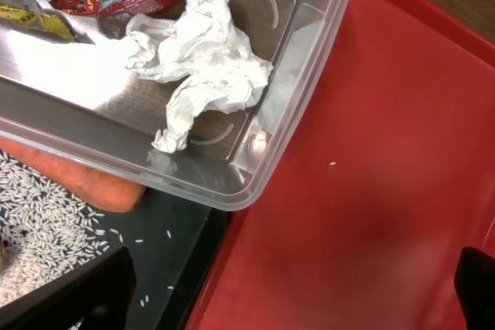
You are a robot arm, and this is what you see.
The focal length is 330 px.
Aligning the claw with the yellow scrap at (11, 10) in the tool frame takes 16.8 cm left and 5.9 cm up.
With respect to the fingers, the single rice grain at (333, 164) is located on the right.
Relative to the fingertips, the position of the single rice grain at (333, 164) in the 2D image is higher.
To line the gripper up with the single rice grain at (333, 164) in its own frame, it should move 3.4 cm right and 8.2 cm down.
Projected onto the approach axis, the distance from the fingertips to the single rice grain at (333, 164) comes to 20.6 cm.
